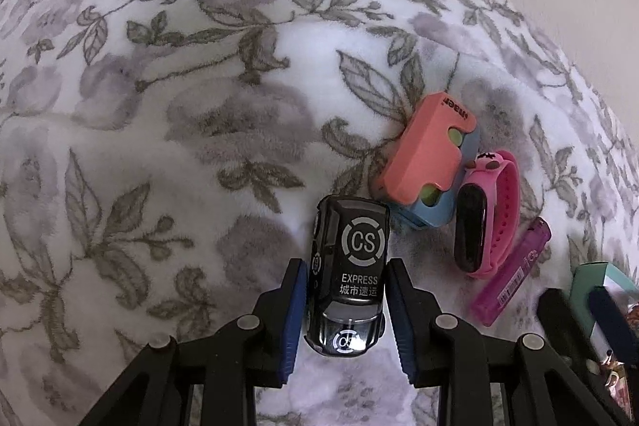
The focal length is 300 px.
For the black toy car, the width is 3 cm.
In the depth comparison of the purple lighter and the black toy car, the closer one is the black toy car.
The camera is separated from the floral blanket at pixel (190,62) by 14 cm.
